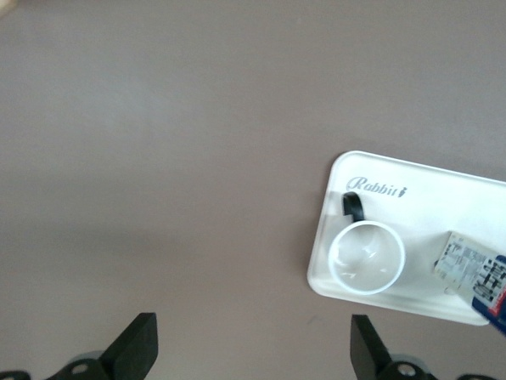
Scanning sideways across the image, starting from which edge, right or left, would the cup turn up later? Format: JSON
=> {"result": "left"}
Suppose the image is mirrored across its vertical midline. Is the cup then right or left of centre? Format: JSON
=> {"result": "left"}
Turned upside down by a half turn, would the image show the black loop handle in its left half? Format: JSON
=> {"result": "yes"}
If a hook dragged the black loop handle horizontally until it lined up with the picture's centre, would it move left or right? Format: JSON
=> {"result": "left"}
